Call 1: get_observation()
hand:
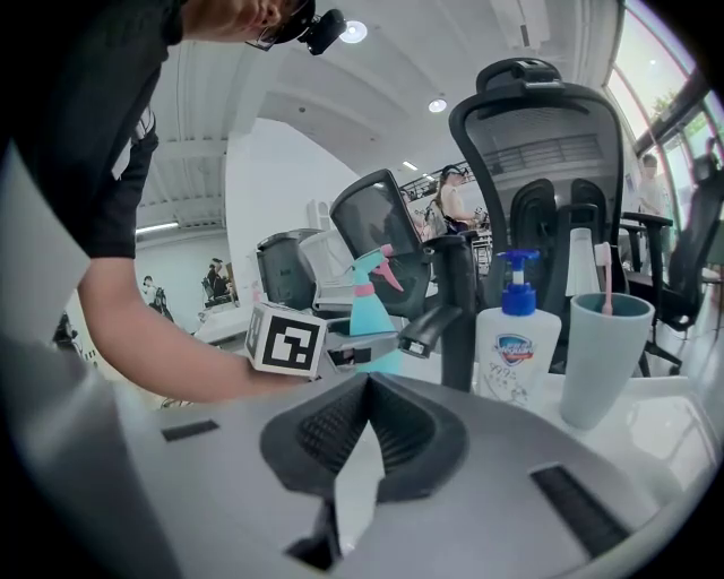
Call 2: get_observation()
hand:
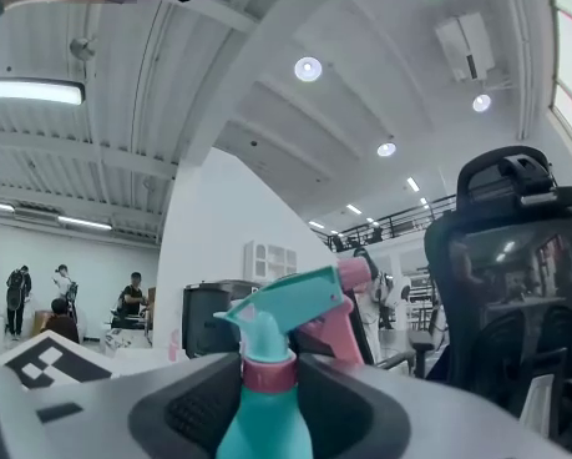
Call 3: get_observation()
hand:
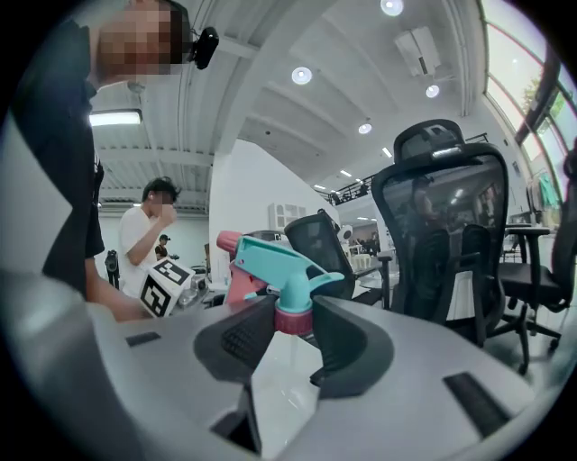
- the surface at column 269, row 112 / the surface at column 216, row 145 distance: 253.6 cm
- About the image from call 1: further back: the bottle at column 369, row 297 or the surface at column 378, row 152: the surface at column 378, row 152
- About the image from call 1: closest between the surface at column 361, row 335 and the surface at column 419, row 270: the surface at column 361, row 335
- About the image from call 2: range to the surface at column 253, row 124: 413.3 cm
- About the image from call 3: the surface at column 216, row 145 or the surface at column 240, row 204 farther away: the surface at column 240, row 204
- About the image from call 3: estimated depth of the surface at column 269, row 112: 320.1 cm
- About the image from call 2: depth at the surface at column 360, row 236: 619.2 cm
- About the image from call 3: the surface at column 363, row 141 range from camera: 451.6 cm
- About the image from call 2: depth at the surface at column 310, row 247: 405.1 cm
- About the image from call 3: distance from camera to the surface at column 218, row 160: 179.7 cm
